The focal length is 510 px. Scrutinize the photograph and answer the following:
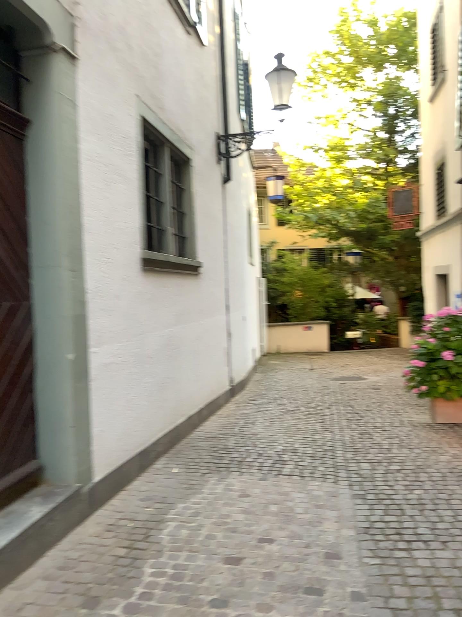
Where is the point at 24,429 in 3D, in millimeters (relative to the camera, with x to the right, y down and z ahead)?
(-1244, 768, 3109)

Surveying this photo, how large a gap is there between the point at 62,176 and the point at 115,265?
37.6 inches

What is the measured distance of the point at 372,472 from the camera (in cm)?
411

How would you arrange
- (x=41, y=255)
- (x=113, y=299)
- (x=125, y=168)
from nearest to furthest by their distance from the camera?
1. (x=41, y=255)
2. (x=113, y=299)
3. (x=125, y=168)

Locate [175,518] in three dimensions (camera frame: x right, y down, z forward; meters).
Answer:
(-0.34, 1.35, 3.22)

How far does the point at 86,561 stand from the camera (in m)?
2.67

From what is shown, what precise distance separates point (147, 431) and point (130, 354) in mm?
783

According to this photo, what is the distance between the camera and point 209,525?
312cm

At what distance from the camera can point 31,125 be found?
3.11 metres

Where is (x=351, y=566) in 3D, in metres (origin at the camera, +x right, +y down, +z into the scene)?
(0.62, 1.35, 2.64)

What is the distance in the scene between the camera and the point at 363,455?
180 inches

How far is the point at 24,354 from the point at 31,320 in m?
0.21

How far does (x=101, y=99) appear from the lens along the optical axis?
381 cm

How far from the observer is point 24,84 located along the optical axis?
3.12m

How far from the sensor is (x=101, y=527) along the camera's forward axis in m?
3.06

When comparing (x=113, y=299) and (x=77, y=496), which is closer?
(x=77, y=496)

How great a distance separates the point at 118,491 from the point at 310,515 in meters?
1.36

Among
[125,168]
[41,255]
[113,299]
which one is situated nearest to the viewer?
[41,255]

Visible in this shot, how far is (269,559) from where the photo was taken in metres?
2.70

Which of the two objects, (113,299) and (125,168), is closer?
(113,299)

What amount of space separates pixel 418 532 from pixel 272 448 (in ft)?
6.46

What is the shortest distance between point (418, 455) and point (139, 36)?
178 inches
